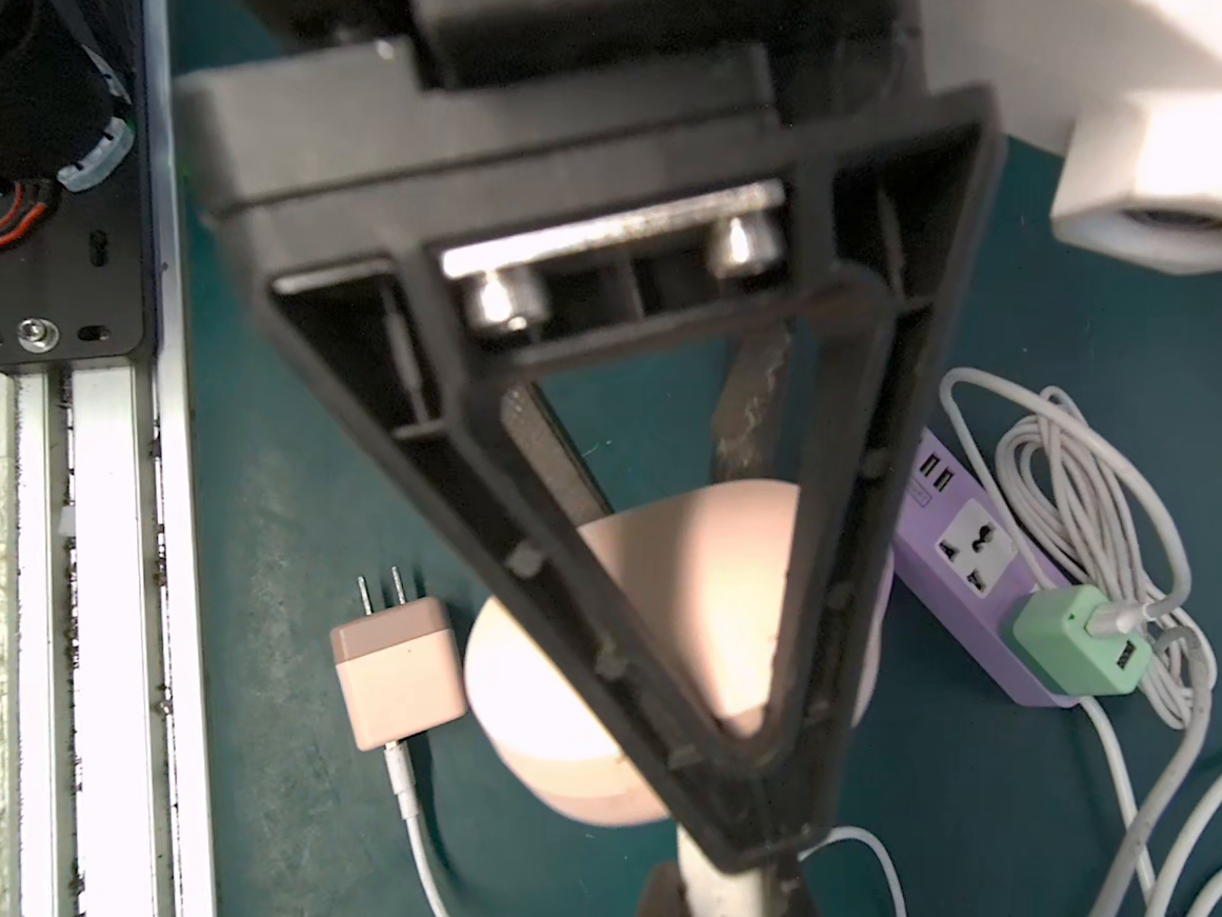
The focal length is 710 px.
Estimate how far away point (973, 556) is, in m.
0.334
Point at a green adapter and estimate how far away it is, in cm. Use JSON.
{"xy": [1084, 663], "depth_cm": 29.6}
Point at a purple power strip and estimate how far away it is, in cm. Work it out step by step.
Pixel: (958, 562)
Edge pixels: (940, 620), (1030, 541)
Size in pixels = sqrt((1030 - 940)^2 + (620 - 541)^2) = 120 px
Real size: about 5.6 cm
Distance from the camera = focal length * real size / size in pixels = 710 * 5.6 / 120 = 33.1 cm
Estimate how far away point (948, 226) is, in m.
0.065
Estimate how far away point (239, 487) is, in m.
0.293
